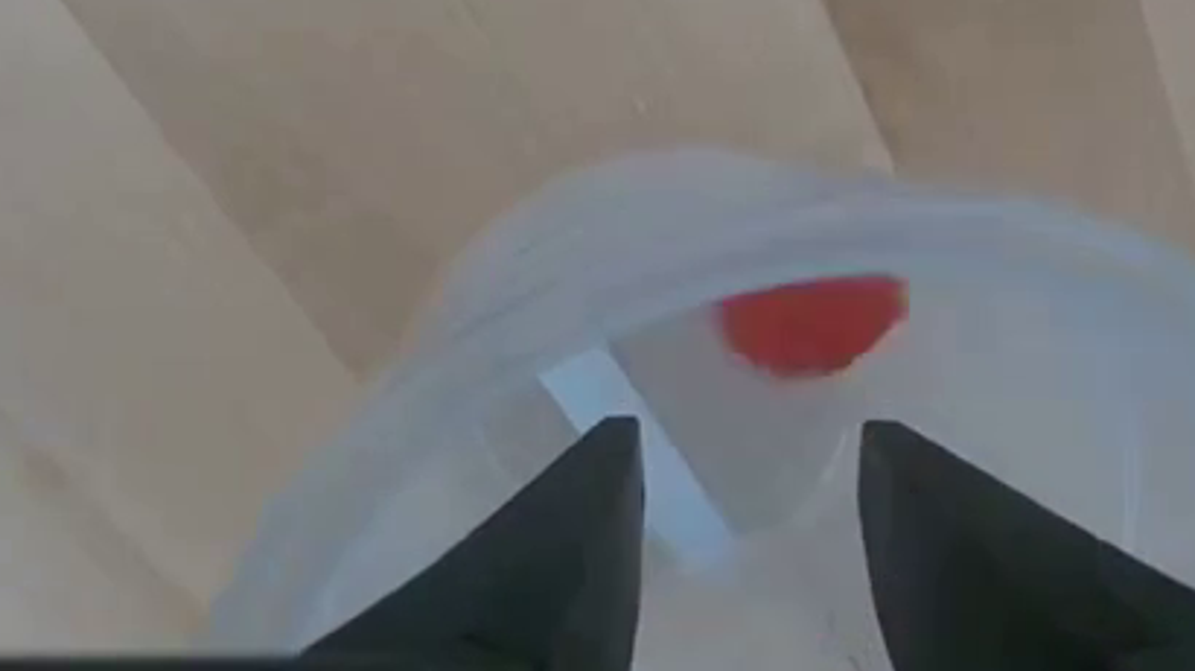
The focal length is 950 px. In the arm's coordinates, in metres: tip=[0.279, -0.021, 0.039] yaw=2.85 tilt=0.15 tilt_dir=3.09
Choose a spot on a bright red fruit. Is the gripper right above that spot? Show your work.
Bright red fruit: pixel (808, 325)
Spot straight below the gripper: (693, 328)
Error right in the image ≈ 0.019 m
Error up in the image ≈ 0.000 m
Image right, in the arm's axes = (cos(yaw), sin(yaw)) = (cos(2.85), sin(2.85)) = (-0.958, 0.287)
Image up, in the arm's axes = (-sin(yaw), cos(yaw)) = (-0.287, -0.958)
Move = error right * image right + error up * image up = 0.019 * (-0.958, 0.287) + 0.000 * (-0.287, -0.958) = (-0.018, 0.005) m
Target = tip + move = (0.279, -0.021) + (-0.018, 0.005) = (0.261, -0.016) m
Distance to move = sqrt((-0.018)^2 + 0.005^2) = 0.019 m
Lined up (within 0.02 m)? 0.019 < 0.02, so yes
